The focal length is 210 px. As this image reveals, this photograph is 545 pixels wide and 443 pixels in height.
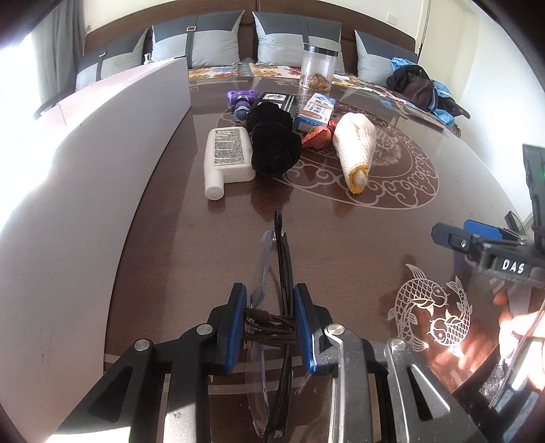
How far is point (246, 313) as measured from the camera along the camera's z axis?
11.0 cm

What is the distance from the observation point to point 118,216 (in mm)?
132

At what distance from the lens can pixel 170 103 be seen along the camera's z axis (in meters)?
0.215

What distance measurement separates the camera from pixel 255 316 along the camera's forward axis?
113mm

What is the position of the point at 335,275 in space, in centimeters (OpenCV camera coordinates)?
(4.9, 2.8, 14.2)

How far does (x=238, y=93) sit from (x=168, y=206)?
261 millimetres

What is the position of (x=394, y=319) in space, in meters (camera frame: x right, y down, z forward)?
(0.093, 0.060, 0.124)

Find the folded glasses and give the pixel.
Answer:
[278, 272]

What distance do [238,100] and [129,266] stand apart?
0.285 m

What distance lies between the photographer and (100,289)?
0.104 meters

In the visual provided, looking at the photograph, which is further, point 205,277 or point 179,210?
point 179,210

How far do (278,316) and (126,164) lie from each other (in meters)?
0.164

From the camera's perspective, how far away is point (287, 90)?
38.7 centimetres

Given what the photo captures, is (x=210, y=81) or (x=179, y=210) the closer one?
(x=179, y=210)

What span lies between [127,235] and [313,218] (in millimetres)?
158

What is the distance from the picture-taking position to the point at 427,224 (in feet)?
0.594

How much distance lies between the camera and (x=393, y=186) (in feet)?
0.689
